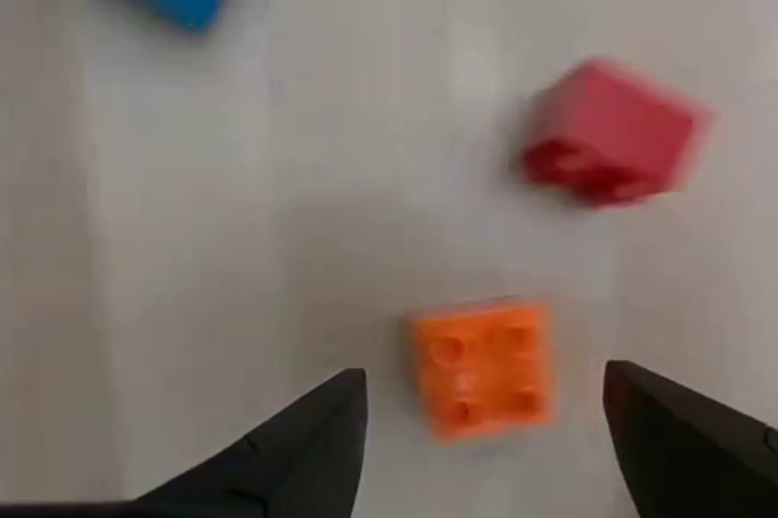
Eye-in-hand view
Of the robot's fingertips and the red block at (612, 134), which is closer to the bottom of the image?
The robot's fingertips are closer to the bottom edge than the red block at (612, 134).
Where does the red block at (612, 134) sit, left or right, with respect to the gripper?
Right, I think.
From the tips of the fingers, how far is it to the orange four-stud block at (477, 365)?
2.2 centimetres from the fingertips.
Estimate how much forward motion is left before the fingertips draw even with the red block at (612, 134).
2.7 centimetres more.
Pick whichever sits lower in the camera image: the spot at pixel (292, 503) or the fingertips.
In the camera image, the spot at pixel (292, 503) appears lower than the fingertips.
